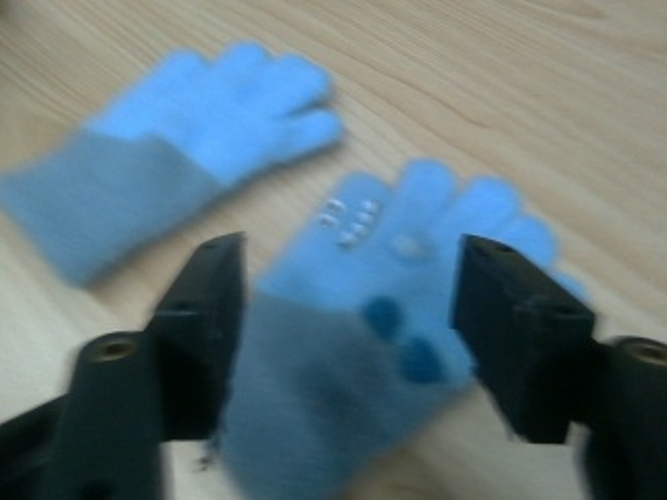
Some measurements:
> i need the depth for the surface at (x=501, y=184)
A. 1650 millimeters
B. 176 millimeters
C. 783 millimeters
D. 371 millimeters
B
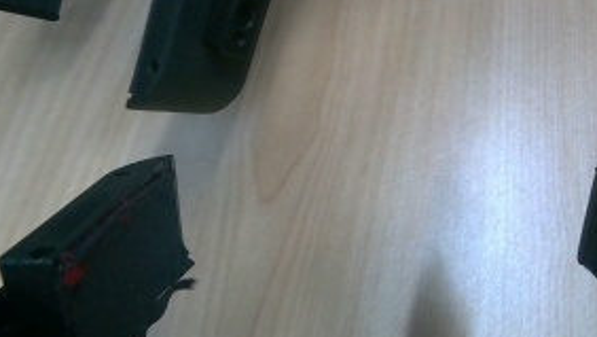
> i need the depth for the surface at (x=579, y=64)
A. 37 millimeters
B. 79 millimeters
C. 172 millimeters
C
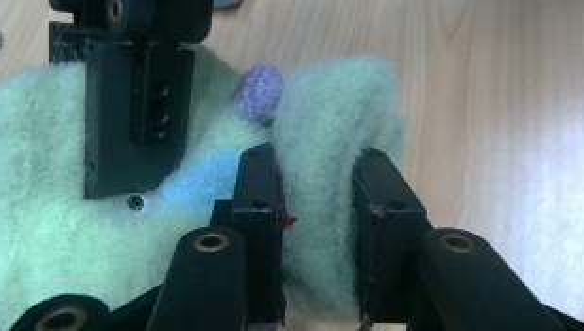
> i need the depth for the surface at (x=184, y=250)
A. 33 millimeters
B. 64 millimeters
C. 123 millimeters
B
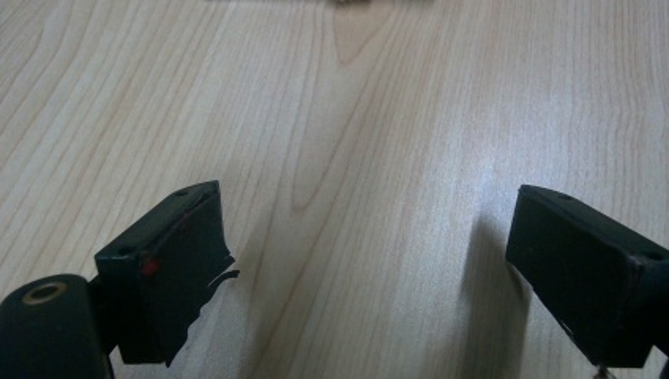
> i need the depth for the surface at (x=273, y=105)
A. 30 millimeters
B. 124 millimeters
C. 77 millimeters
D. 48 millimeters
B
